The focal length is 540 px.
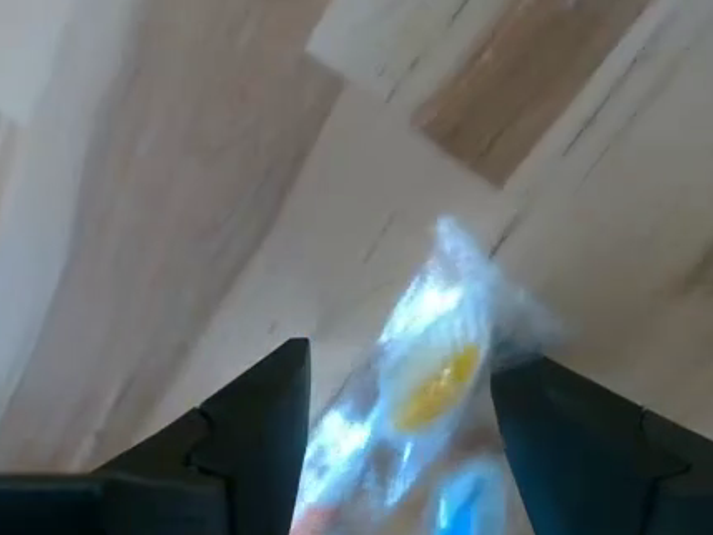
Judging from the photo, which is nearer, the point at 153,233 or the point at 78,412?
the point at 153,233

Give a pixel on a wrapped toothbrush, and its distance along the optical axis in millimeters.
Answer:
(444, 326), 115 millimeters

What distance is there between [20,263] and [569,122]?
5.11 inches

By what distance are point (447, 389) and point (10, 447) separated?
0.426 ft

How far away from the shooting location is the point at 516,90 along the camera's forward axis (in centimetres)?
9.7

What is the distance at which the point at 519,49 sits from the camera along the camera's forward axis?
0.311 ft

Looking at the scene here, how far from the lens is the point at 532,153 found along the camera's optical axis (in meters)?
0.100

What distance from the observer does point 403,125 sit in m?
0.103

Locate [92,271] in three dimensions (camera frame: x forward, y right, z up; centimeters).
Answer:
(12.9, -6.4, -0.1)

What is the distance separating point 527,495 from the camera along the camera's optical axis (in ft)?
0.282

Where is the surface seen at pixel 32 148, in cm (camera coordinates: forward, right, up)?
(12.1, -7.4, 2.7)

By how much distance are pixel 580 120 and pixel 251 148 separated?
6.3 centimetres

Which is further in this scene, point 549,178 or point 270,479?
point 549,178

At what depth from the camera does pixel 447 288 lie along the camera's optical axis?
0.112m

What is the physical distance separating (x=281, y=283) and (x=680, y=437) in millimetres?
80

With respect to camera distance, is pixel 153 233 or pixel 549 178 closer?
pixel 549 178

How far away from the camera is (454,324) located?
11.5 cm

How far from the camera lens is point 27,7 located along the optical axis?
110 millimetres
